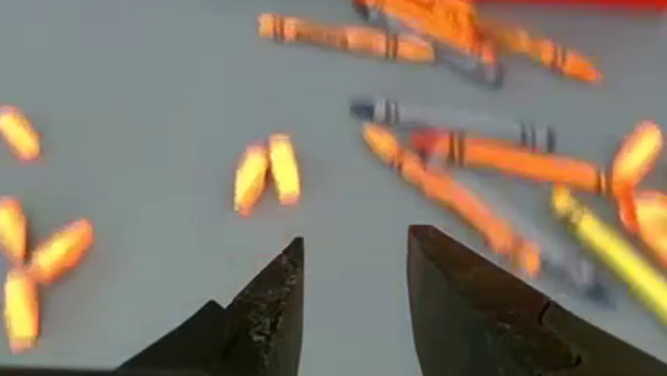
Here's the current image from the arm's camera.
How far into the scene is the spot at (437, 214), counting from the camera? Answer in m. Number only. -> 0.245
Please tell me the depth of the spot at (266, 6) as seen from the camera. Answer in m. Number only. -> 0.322
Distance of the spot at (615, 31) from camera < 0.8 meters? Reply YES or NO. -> YES.
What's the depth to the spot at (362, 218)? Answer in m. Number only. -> 0.243
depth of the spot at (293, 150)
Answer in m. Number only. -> 0.264
